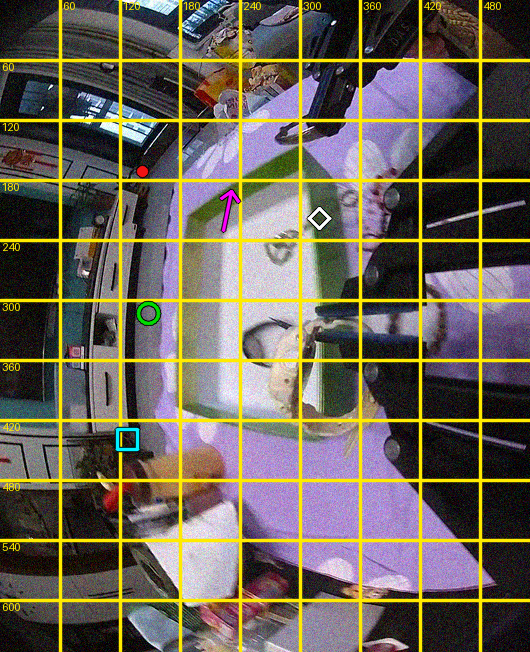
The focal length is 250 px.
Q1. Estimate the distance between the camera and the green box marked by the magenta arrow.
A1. approximately 0.9 feet

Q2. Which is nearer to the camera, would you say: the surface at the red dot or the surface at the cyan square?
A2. the surface at the cyan square

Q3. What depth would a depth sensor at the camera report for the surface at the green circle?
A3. approximately 5.4 feet

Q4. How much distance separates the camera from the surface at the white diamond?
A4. approximately 0.7 feet

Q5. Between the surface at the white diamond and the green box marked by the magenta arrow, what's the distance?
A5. approximately 0.5 feet

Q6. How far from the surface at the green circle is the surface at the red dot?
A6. approximately 6.5 feet

